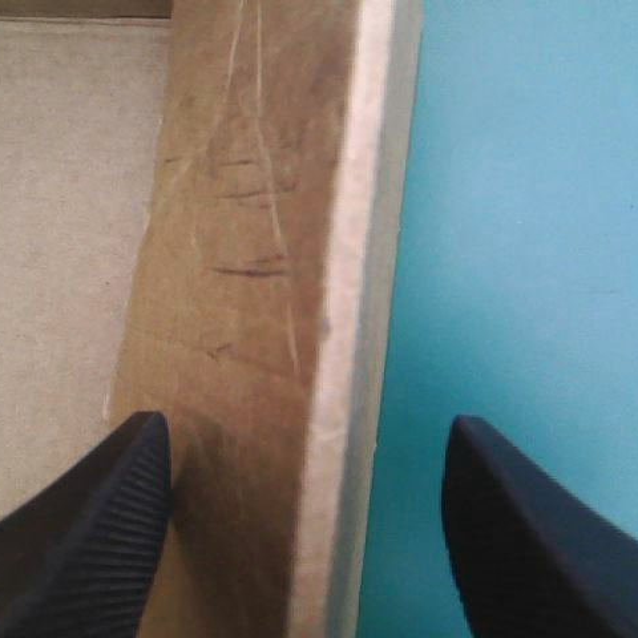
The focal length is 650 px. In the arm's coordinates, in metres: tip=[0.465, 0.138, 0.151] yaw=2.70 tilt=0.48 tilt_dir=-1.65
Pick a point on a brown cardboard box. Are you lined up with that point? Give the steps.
Brown cardboard box: pixel (16, 146)
Where the gripper would land: (307, 460)
Gap right in the picture ~ -0.106 m
Gap up in the picture ~ 0.082 m
Picture right, in the arm's axes = (cos(yaw), sin(yaw)) = (cos(2.70), sin(2.70)) = (-0.904, 0.427)
Picture up, in the arm's axes = (-sin(yaw), cos(yaw)) = (-0.427, -0.904)
Move = gap right * picture right + gap up * picture up = -0.106 * (-0.904, 0.427) + 0.082 * (-0.427, -0.904) = (0.061, -0.119) m
Goal = tip + move = (0.465, 0.138) + (0.061, -0.119) = (0.526, 0.019) m
Length of the move = sqrt(0.061**2 + (-0.119)**2) = 0.134 m
Lined up (within 0.02 m)? 0.134 >= 0.02, so no
